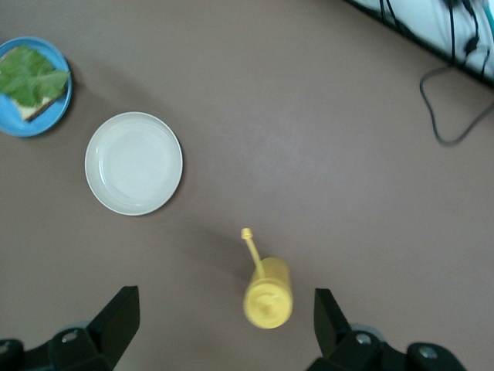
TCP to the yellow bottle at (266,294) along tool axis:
22.4 cm.
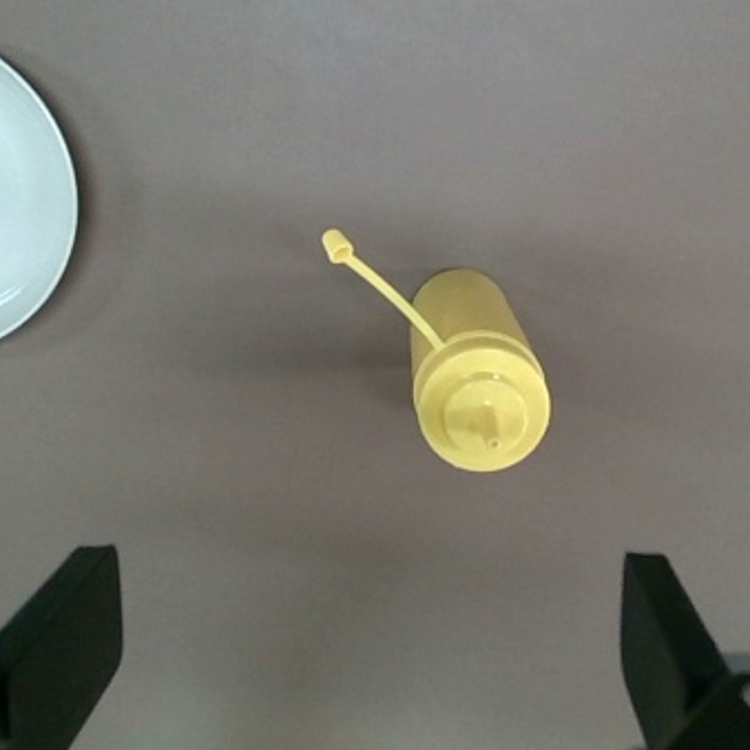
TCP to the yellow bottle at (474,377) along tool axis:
22.5 cm.
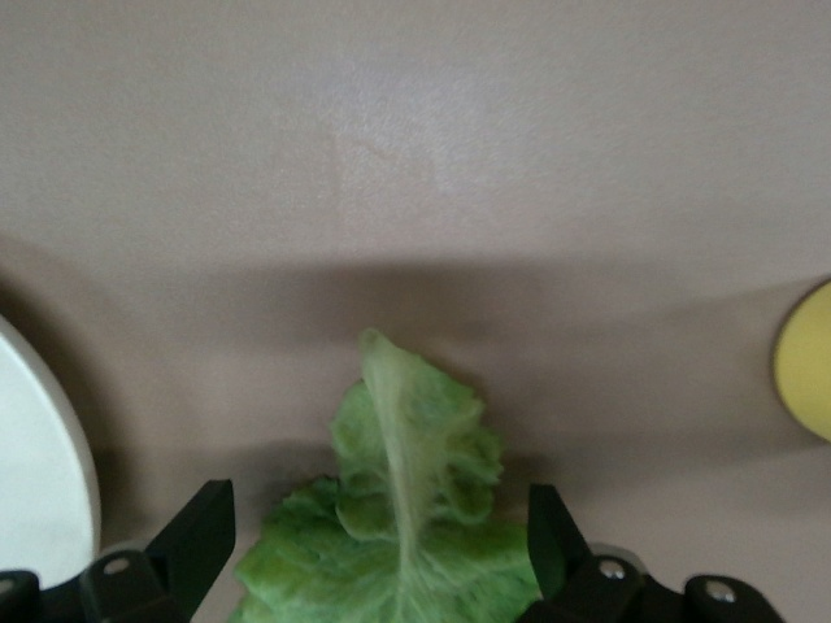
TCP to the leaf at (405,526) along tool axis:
0.7 cm.
